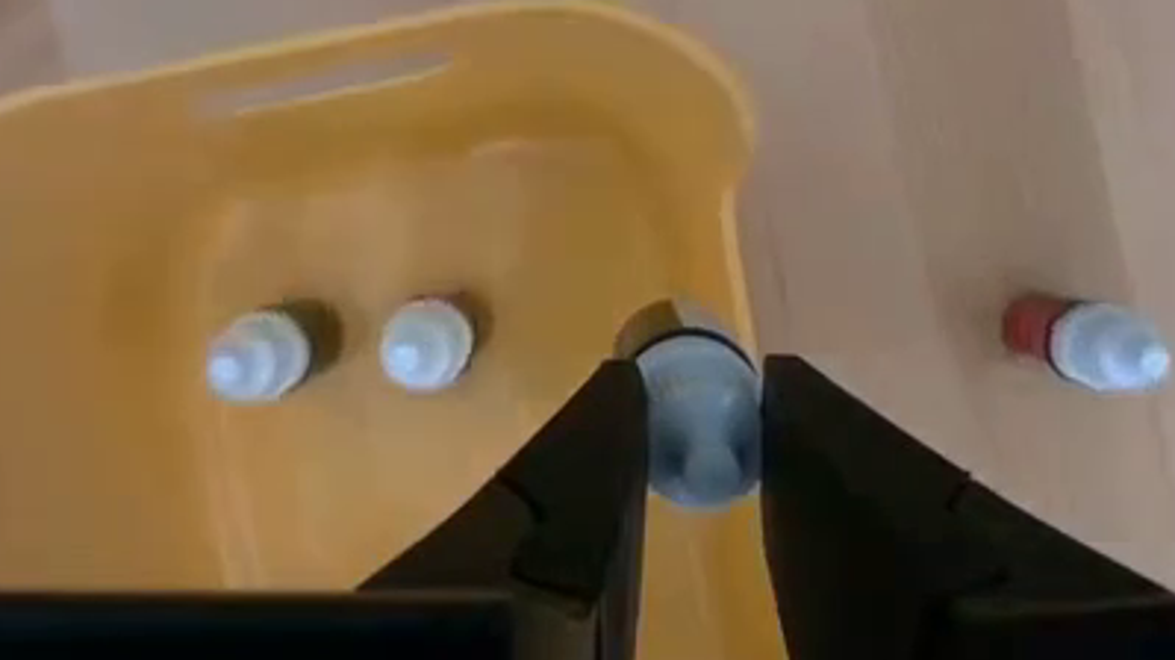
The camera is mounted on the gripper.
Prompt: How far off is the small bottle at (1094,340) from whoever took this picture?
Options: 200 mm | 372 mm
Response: 200 mm

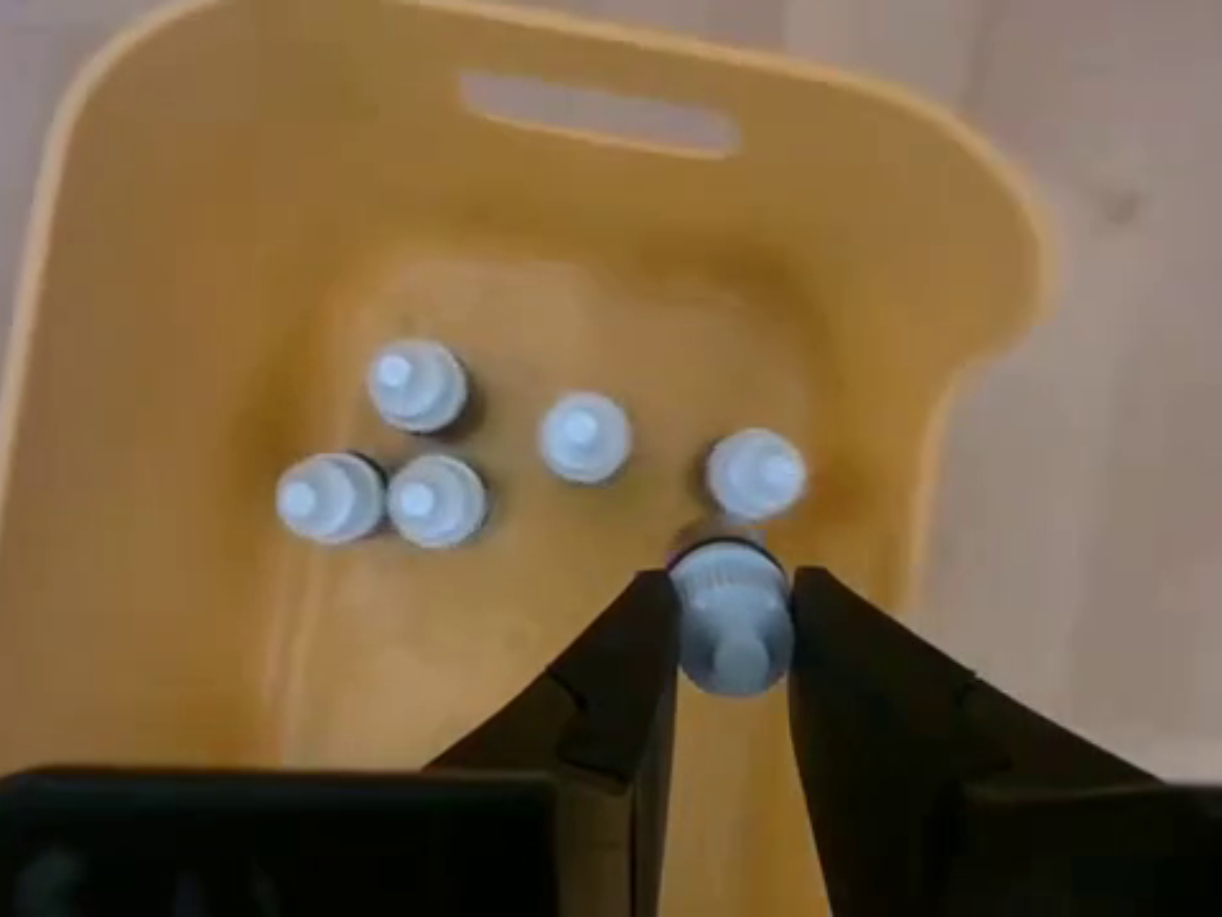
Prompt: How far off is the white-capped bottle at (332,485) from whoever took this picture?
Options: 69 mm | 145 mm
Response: 145 mm

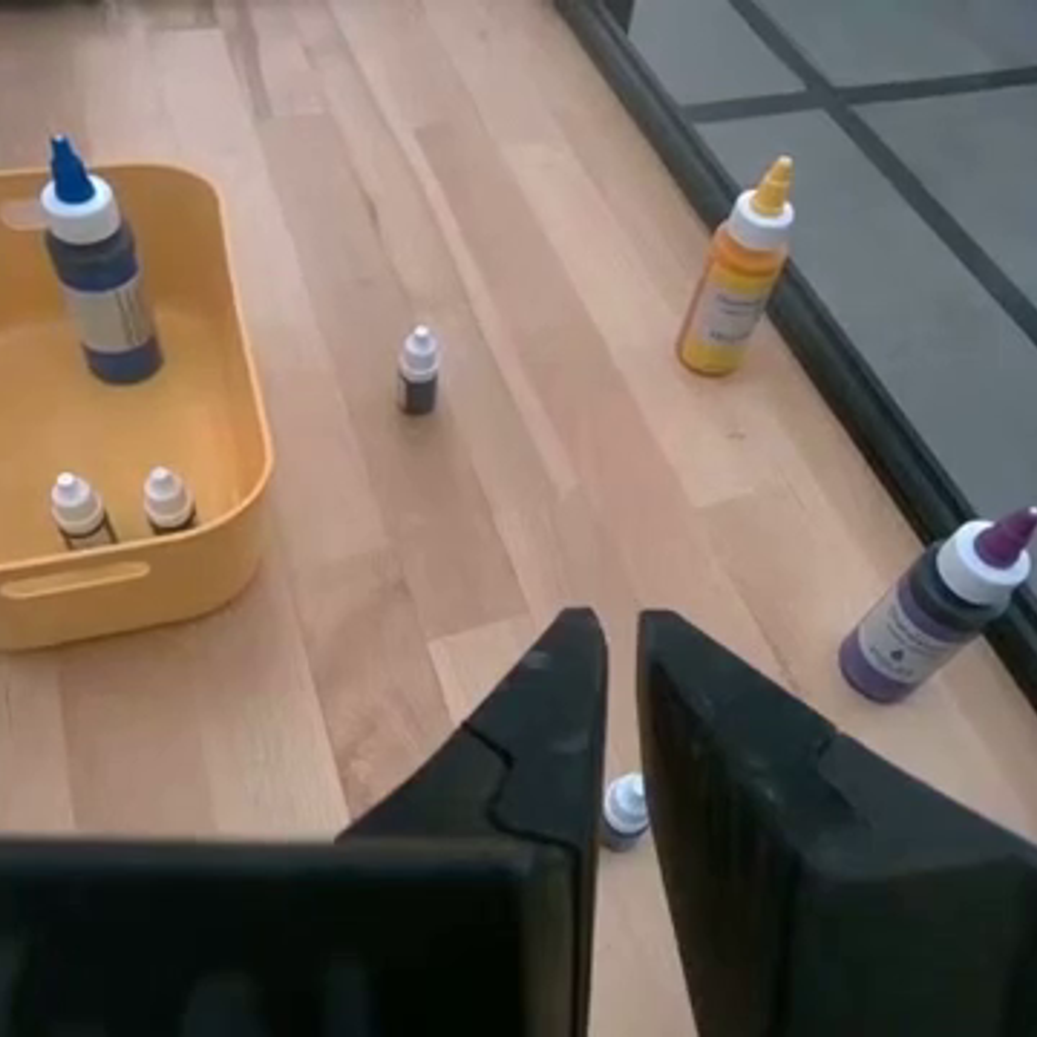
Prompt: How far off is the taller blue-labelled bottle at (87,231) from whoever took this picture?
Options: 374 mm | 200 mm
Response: 374 mm

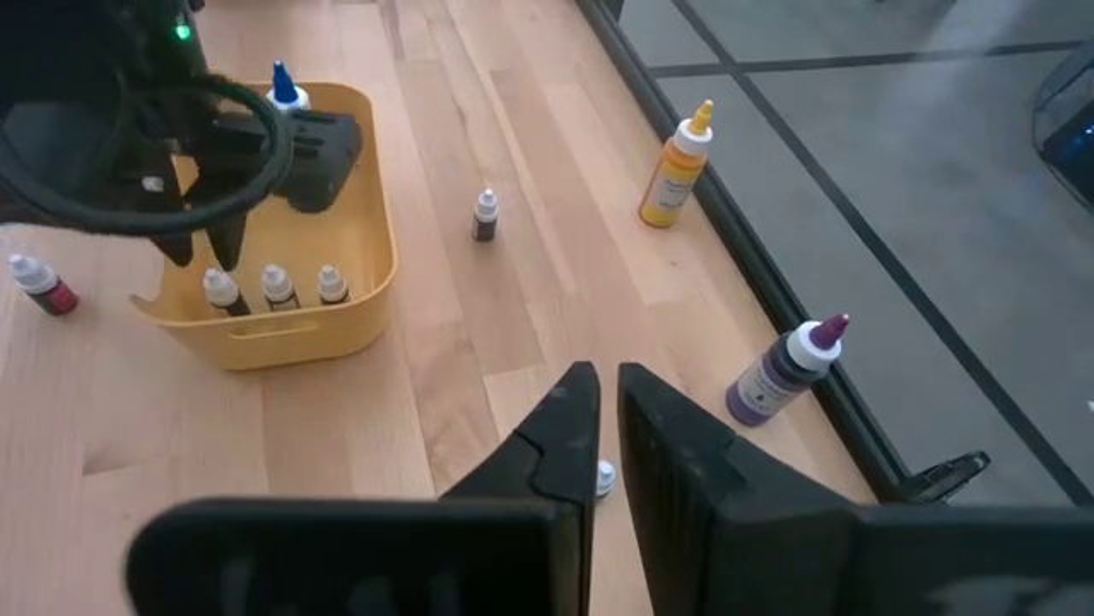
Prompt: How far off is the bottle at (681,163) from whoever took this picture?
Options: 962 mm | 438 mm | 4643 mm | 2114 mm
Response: 438 mm

